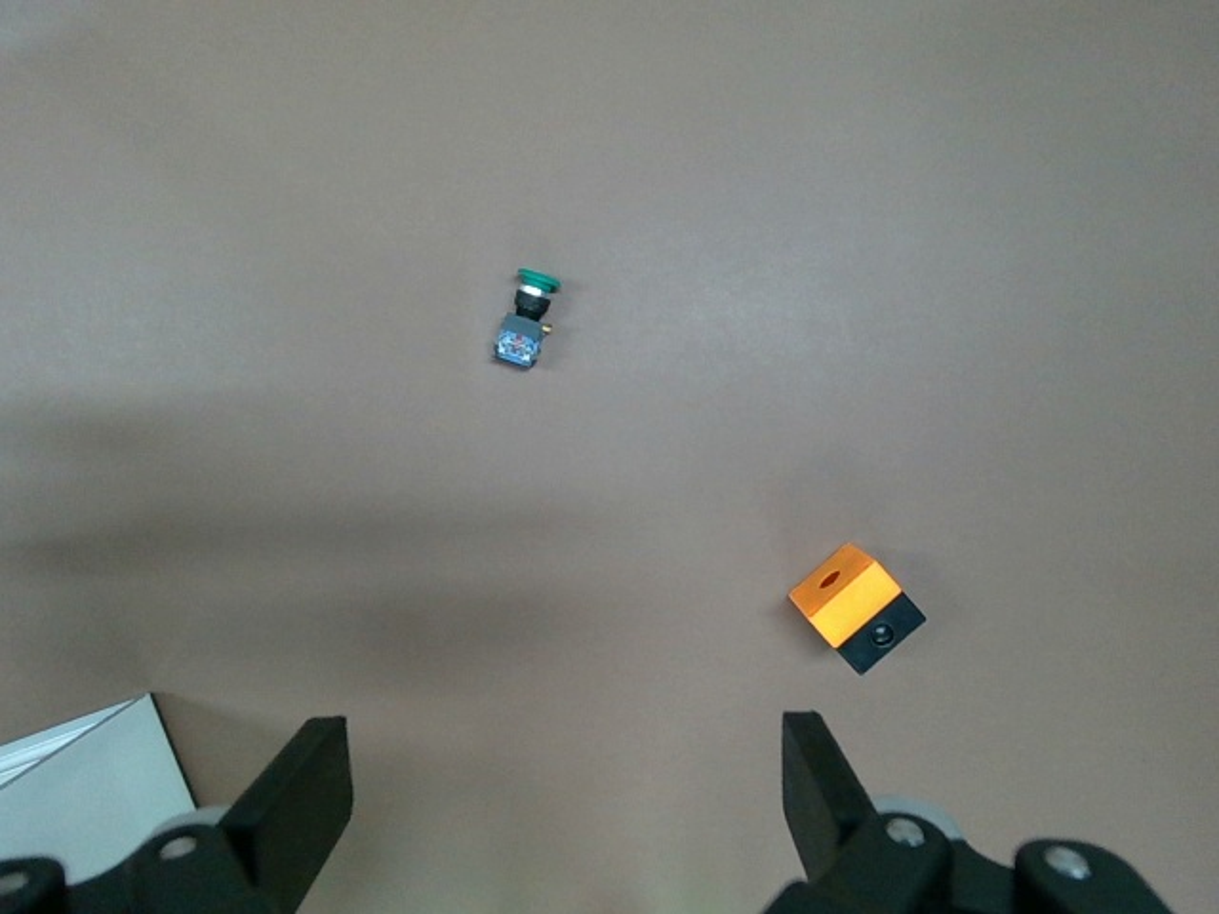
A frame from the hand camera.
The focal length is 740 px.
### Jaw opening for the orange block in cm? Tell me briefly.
The physical width of the orange block comes out to 7.0cm.

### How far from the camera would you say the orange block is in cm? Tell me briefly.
The z-distance from the camera to the orange block is 58.7cm.

